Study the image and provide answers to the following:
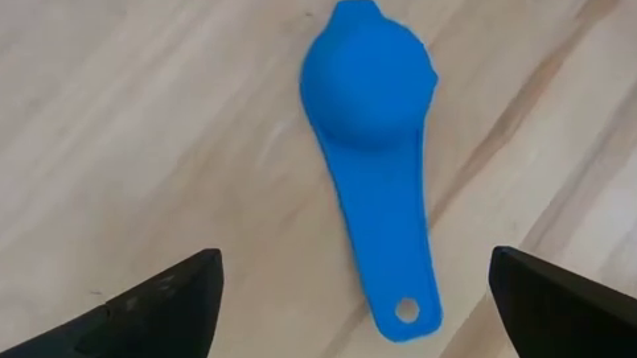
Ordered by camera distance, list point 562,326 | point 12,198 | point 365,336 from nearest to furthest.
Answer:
point 562,326
point 12,198
point 365,336

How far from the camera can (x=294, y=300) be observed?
169 mm

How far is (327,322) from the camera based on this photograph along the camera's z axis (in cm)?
17.3

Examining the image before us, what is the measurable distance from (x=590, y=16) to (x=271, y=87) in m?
0.157

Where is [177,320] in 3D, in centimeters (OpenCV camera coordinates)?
(-2.6, 2.6, 7.9)

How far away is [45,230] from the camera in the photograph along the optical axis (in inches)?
5.77

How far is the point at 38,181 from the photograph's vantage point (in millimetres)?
146

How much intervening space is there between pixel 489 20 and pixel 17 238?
204mm

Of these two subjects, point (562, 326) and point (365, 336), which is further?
point (365, 336)

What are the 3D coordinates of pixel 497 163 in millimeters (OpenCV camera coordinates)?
(81, -7, 192)

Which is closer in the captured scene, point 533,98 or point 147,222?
point 147,222

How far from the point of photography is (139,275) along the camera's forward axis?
154 mm

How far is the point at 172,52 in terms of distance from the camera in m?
0.157

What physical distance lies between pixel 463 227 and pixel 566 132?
70 mm

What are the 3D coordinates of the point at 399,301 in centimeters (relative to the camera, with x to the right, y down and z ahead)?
(3.3, 5.0, 17.2)

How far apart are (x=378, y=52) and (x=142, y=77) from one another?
0.085 meters

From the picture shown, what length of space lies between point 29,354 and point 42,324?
10.9cm

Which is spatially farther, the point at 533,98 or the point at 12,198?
the point at 533,98

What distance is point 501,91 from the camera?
7.56 inches

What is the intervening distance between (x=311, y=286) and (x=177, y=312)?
9.7cm

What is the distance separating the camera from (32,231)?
145mm

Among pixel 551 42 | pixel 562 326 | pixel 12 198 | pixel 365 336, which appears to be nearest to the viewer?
pixel 562 326

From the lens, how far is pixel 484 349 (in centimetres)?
19.2
